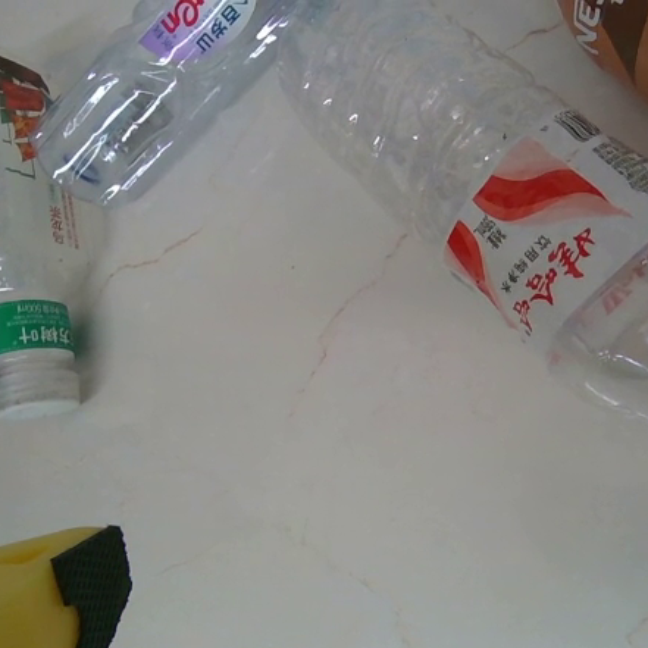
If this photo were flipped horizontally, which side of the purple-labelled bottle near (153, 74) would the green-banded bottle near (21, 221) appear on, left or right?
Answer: right
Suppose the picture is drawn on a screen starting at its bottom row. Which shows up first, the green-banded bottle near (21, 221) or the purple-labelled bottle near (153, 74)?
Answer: the green-banded bottle
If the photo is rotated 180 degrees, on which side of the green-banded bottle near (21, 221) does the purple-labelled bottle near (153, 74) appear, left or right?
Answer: left
